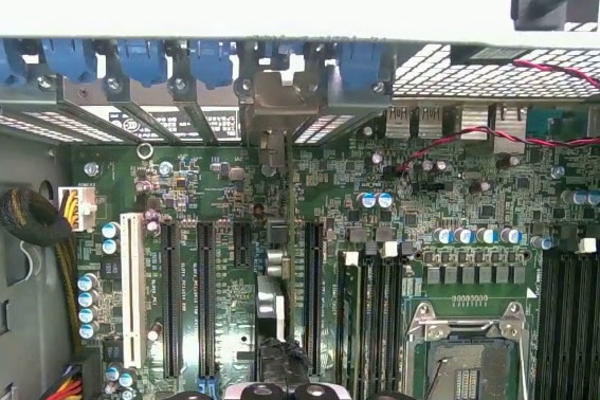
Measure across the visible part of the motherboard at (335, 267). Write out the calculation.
Real span ≈ 27.6 cm
Opposite edges: (77, 253), (545, 279)
Span in pixels = √((545 - 77)² + (279 - 253)²) = 469 px
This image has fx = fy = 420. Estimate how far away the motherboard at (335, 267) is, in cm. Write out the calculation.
Distance from the camera = focal length · real span / span in pixels = 420 · 27.6 / 469 = 24.7 cm
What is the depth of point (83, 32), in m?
0.085
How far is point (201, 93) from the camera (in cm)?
13.2
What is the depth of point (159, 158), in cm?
23.5
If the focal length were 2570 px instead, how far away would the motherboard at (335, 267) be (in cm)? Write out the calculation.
Distance from the camera = focal length · real span / span in pixels = 2570 · 27.6 / 469 = 151.2 cm
